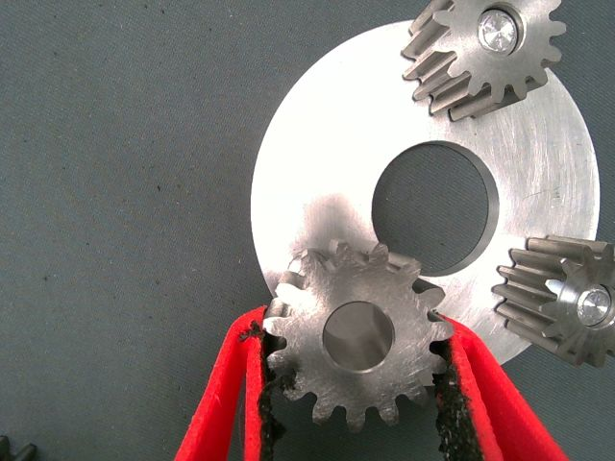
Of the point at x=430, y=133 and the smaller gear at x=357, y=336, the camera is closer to the smaller gear at x=357, y=336.
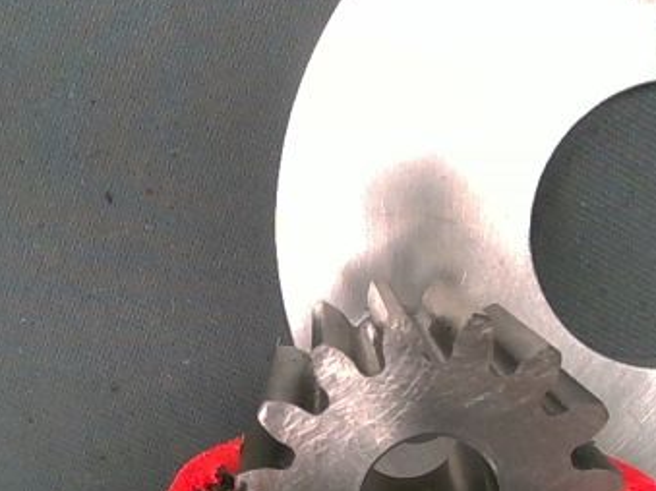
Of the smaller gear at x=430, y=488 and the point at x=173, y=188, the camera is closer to the smaller gear at x=430, y=488.
